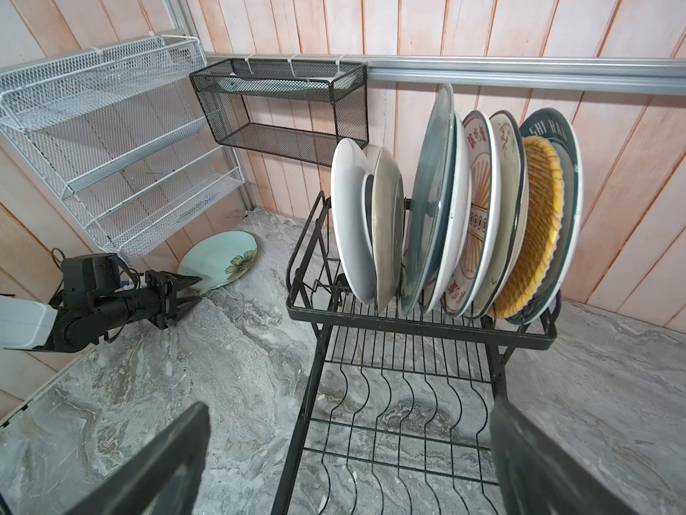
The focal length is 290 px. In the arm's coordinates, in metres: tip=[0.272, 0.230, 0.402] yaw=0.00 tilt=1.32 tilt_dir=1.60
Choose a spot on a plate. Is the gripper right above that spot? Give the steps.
Plate: at (352, 176)
Spot straight below the gripper: below the picture
Offset right in the picture ≈ 0.004 m
Offset up in the picture ≈ 0.216 m
Picture right, in the arm's axes = (cos(yaw), sin(yaw)) = (cos(0.00), sin(0.00)) = (1.000, 0.000)
Picture up, in the arm's axes = (-sin(yaw), cos(yaw)) = (0.000, 1.000)
Move = offset right × picture right + offset up × picture up = 0.004 × (1.000, 0.000) + 0.216 × (0.000, 1.000) = (0.004, 0.216) m
Goal = tip + move = (0.272, 0.230) + (0.004, 0.216) = (0.276, 0.446) m
Distance to move = √(0.004² + 0.216²) = 0.216 m
Lined up (within 0.02 m)? 0.216 ≥ 0.02, so no
